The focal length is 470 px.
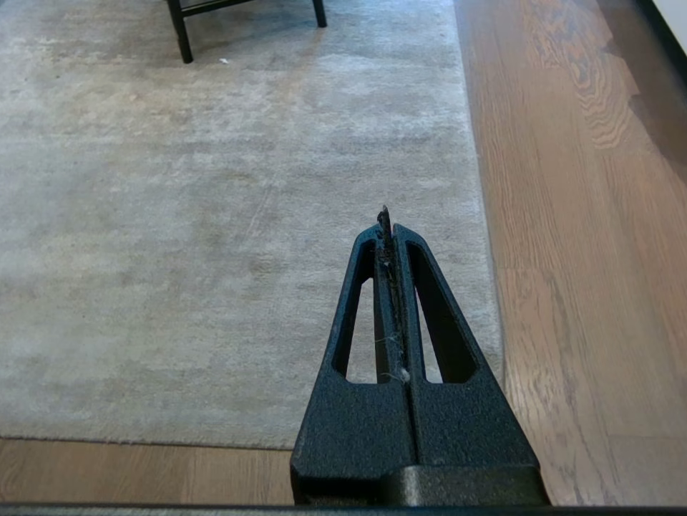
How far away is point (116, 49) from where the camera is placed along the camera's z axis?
1.336m

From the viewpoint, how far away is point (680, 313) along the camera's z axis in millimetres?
794

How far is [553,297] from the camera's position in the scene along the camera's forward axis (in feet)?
2.713

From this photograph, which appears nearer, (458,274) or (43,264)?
(458,274)

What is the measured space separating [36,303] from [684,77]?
5.160 ft

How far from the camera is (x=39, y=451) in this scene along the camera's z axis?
28.73 inches

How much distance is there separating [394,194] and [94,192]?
657mm

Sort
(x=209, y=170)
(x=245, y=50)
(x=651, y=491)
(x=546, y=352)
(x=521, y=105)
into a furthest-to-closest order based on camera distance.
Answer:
1. (x=245, y=50)
2. (x=521, y=105)
3. (x=209, y=170)
4. (x=546, y=352)
5. (x=651, y=491)

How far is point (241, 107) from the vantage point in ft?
3.816

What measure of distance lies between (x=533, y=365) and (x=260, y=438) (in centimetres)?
45.7

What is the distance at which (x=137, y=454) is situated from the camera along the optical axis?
0.717 meters

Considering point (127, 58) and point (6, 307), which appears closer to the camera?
point (6, 307)

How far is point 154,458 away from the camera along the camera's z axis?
71.3 centimetres

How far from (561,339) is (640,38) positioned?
0.997 meters

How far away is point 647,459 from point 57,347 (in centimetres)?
98.0

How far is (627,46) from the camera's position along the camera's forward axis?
1.248 meters

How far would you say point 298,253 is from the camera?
0.905 metres

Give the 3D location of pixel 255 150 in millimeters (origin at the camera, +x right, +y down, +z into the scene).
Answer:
(-202, -245, 1071)

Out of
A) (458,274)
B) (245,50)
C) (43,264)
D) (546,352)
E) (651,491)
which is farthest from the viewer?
(245,50)

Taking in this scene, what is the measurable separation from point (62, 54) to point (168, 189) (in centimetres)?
68.6

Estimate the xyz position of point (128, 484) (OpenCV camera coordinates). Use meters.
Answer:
(-0.325, 0.343, 0.694)

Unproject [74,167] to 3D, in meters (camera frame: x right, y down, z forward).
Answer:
(-0.618, -0.208, 1.069)

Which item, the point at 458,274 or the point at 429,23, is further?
the point at 429,23
